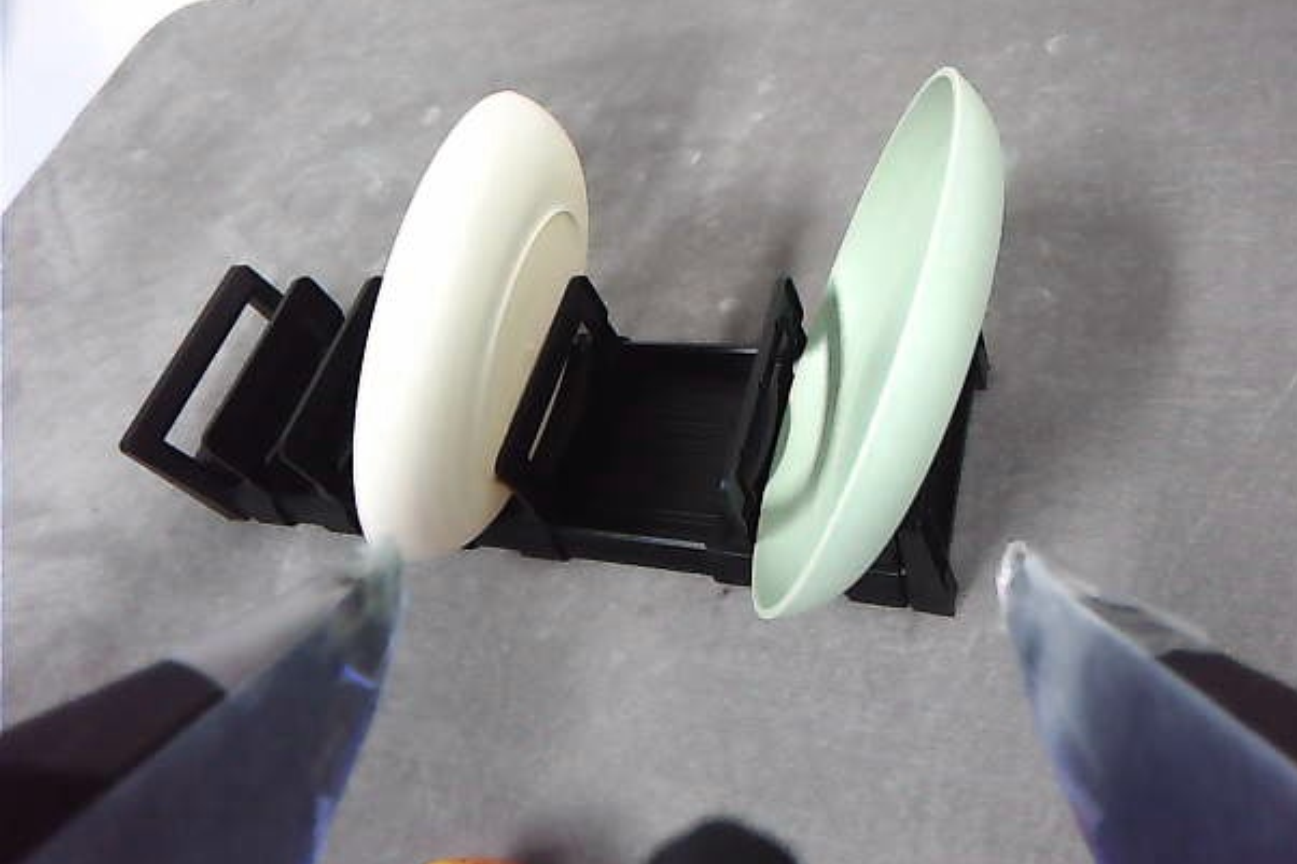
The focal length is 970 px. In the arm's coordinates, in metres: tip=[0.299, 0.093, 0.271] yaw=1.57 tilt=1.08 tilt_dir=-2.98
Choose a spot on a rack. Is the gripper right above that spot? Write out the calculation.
Rack: pixel (645, 451)
Going straight down, the gripper lands: below the image
Offset right in the image ~ -0.103 m
Offset up in the image ~ 0.208 m
Image right, in the arm's axes = (cos(yaw), sin(yaw)) = (cos(1.57), sin(1.57)) = (0.001, 1.000)
Image up, in the arm's axes = (-sin(yaw), cos(yaw)) = (-1.000, 0.001)
Move = offset right * image right + offset up * image up = -0.103 * (0.001, 1.000) + 0.208 * (-1.000, 0.001) = (-0.208, -0.103) m
New position = tip + move = (0.299, 0.093) + (-0.208, -0.103) = (0.091, -0.010) m
Length of the move = sqrt((-0.208)**2 + (-0.103)**2) = 0.232 m
Lined up (within 0.02 m)? 0.232 >= 0.02, so no
